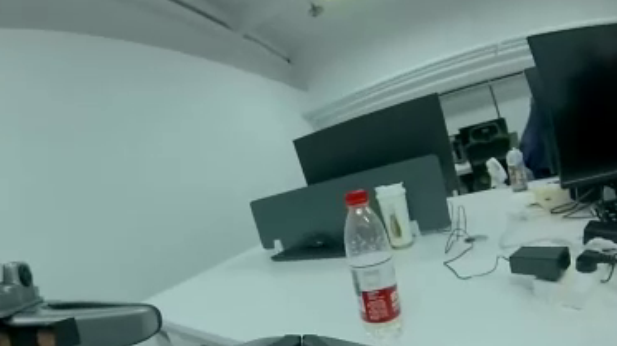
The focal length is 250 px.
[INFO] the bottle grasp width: 6.0 centimeters
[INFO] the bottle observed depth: 33.0 centimeters
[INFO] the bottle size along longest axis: 19.9 centimeters
